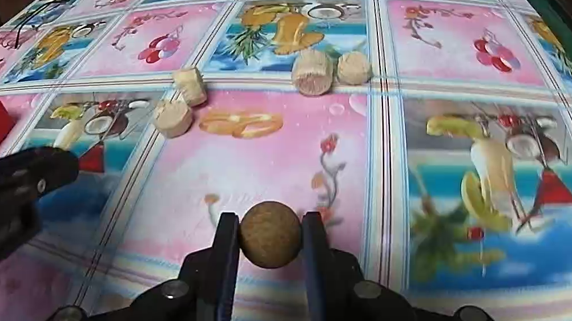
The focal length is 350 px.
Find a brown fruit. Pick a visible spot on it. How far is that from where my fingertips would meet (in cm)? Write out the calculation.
Where the fingertips would meet: at (269, 232), depth ≈ 12.9 cm
Brown fruit: at (269, 229), depth ≈ 10.8 cm
Forward = object depth - fingertip depth = 10.8 - 12.9 = -2.1 cm
Right of the fingertips ≈ 0.0 cm
Down from the fingertips ≈ -0.7 cm
Total distance = √(forward² + right² + down²) = √((-2.1)² + 0.0² + (-0.7)²) = 2.2 cm
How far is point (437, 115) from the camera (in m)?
0.199
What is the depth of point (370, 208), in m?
0.165
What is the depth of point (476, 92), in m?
0.208
